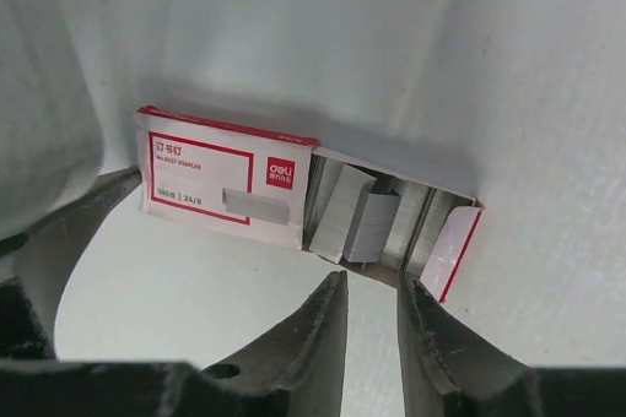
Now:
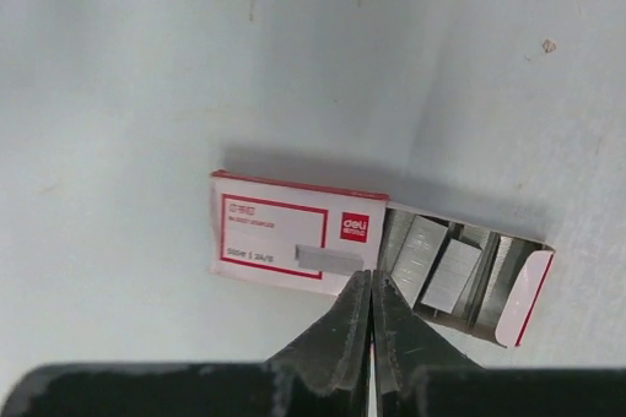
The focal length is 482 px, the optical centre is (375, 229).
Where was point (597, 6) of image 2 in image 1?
out of view
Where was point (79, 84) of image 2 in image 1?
out of view
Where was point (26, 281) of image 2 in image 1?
out of view
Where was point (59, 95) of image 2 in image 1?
out of view
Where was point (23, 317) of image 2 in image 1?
out of view
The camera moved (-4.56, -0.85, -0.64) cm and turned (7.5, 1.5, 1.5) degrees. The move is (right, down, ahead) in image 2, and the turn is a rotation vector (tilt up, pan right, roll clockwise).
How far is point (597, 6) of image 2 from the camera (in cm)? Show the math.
Same point in image 1: out of view, so can't triangulate
Depth by eye ≈ 14.9 cm
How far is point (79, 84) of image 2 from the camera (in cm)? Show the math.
Same point in image 1: out of view, so can't triangulate
Depth by eye ≈ 19.4 cm
